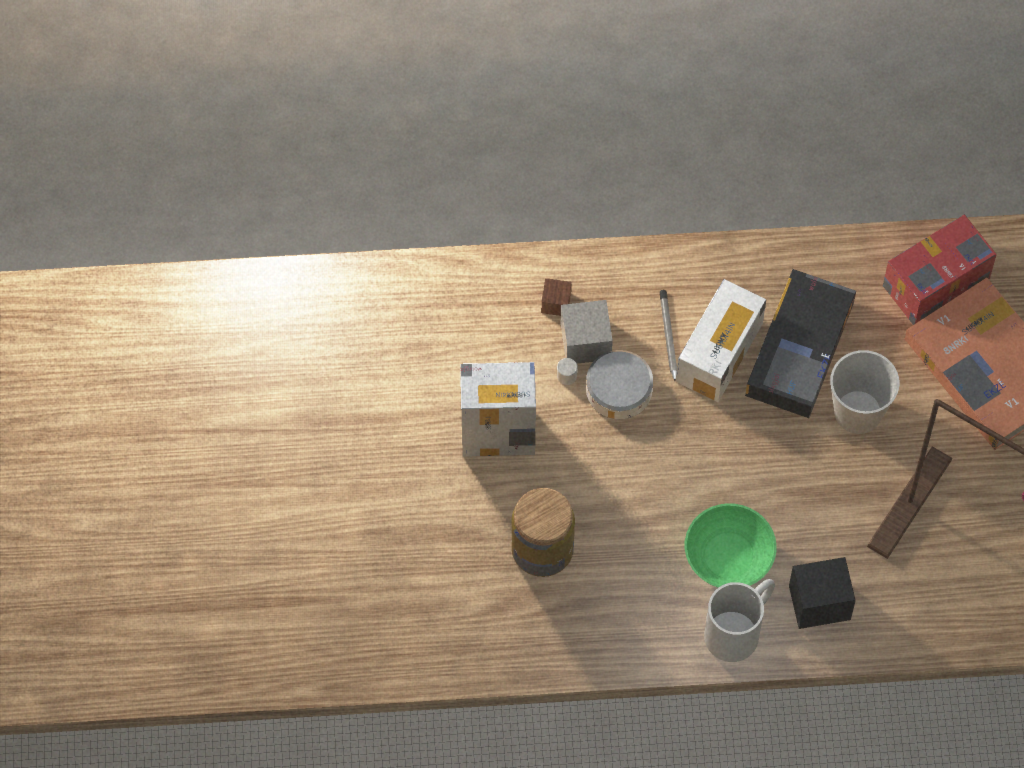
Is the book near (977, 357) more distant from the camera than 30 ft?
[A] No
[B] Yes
A
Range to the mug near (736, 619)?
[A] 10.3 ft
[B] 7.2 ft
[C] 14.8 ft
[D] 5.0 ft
C
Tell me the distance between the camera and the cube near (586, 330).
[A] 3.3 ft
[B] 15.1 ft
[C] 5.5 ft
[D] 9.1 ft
B
